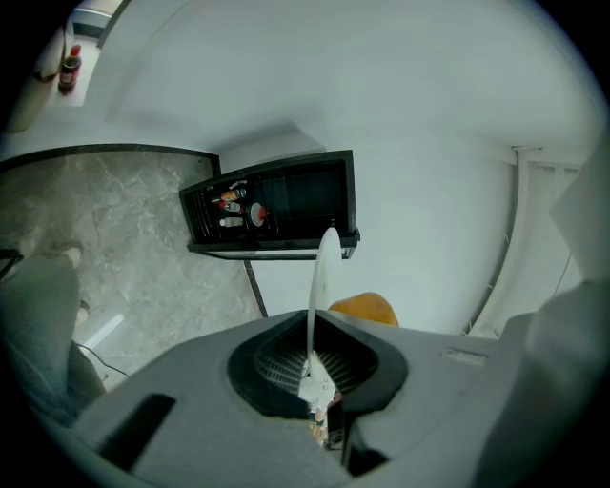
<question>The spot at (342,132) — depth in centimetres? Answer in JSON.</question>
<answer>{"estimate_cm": 77.8}</answer>
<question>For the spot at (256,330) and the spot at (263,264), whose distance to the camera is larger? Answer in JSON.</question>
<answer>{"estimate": "spot at (263,264)"}</answer>
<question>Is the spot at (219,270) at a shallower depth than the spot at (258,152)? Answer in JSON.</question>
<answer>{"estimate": false}</answer>
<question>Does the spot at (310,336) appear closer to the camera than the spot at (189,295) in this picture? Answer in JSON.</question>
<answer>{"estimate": true}</answer>
